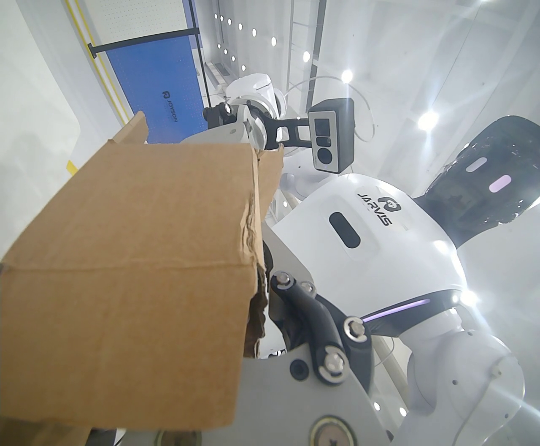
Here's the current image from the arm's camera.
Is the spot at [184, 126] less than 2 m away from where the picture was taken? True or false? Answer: False.
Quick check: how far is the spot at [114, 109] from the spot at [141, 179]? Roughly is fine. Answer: 3.3 m.
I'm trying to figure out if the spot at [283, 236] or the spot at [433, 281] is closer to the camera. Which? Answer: The spot at [433, 281].
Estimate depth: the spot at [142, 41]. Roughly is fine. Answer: 2.1 m.
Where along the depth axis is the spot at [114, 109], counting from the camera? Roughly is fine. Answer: 2.5 m.
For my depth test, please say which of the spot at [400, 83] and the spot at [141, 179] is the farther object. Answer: The spot at [400, 83].
